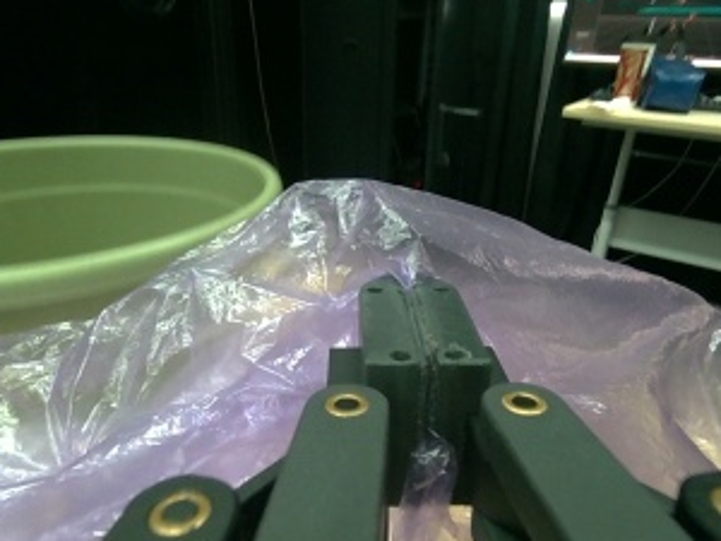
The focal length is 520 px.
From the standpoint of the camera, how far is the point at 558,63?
1.837m

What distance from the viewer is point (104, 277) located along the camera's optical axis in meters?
0.184

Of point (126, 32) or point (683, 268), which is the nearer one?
point (126, 32)

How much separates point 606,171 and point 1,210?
1963 millimetres

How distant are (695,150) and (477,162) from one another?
2.537ft

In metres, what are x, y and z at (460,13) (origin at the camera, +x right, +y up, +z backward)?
(0.294, 0.758, -1.544)

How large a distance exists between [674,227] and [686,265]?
248 mm

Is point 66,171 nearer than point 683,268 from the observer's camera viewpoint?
Yes

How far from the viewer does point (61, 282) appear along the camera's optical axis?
0.583 ft

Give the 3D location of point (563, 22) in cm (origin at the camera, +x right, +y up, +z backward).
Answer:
(67.7, 82.5, -174.3)

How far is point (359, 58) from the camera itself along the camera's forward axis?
1532 mm

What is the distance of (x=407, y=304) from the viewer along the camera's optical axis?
0.102 metres

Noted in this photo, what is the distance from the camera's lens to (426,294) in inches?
4.09

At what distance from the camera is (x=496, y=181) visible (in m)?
2.175

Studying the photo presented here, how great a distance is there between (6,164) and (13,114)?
1.126 metres

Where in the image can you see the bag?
[212,385]

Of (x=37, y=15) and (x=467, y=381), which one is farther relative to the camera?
(x=37, y=15)

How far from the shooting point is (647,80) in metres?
1.364
